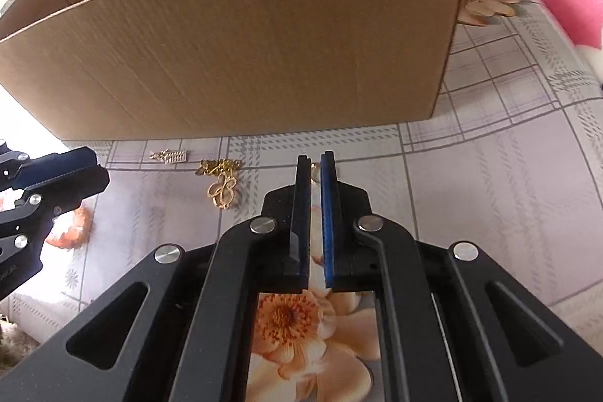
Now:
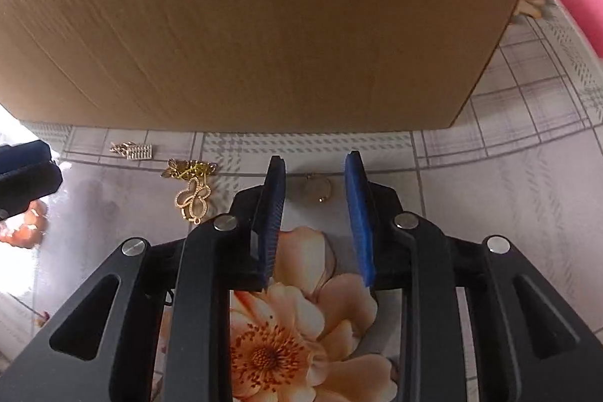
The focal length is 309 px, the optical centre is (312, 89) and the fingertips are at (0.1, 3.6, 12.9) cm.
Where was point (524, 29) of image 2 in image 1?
[498, 28]
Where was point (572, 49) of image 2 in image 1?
[544, 41]
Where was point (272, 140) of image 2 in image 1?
[284, 139]
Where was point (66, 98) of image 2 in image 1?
[110, 117]
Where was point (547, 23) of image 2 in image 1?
[520, 20]
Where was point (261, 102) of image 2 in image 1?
[271, 106]
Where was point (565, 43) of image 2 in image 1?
[537, 36]
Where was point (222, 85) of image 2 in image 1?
[240, 96]
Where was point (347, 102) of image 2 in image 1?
[338, 102]
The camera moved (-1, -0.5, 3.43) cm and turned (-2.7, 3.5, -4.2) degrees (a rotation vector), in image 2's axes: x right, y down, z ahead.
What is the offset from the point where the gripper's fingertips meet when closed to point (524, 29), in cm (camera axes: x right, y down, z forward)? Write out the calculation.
In image 1: (498, 28)
Lens distortion: too large to triangulate
Depth by eye ≈ 15.8 cm
Right of the camera ≈ 13.3 cm
Down from the camera ≈ -3.8 cm
From the fingertips = (right, down, depth) − fingertips = (13.3, -3.8, 15.8) − (0.1, 3.6, 12.9) = (13.2, -7.4, 2.9) cm
Between the fingers? no
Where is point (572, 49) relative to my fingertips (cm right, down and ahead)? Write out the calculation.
In image 1: (544, 41)
Lens distortion: too large to triangulate
Depth by eye ≈ 14.0 cm
Right of the camera ≈ 16.2 cm
Down from the camera ≈ -2.5 cm
From the fingertips = (right, down, depth) − fingertips = (16.2, -2.5, 14.0) − (0.1, 3.6, 12.9) = (16.1, -6.1, 1.1) cm
Between the fingers? no
